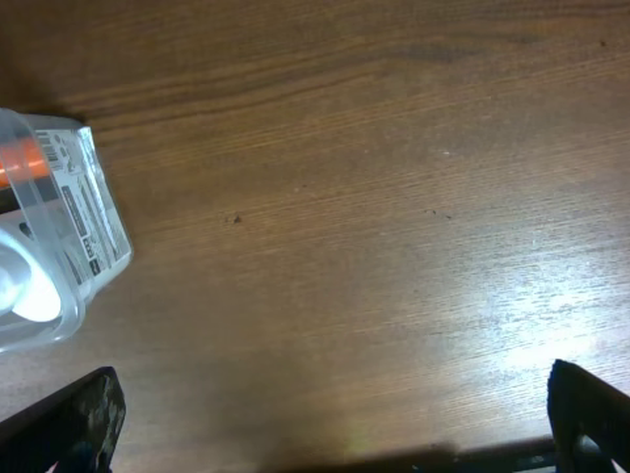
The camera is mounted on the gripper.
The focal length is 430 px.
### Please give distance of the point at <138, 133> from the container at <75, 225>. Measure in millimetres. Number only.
82

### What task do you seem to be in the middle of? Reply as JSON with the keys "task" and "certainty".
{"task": "possibly moving toward or away from a clear plastic container on a table, with nothing held yet", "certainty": "low"}

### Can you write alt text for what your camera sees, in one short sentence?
A mostly bare wooden surface with a clear plastic container at the left edge and two dark gripper fingers at the bottom corners.

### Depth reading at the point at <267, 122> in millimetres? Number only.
294

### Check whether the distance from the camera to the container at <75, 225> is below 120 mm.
No

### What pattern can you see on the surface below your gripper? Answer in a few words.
Brown wood grain

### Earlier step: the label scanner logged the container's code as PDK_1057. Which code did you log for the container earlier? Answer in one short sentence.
The code logged for the container was PDK_1057.

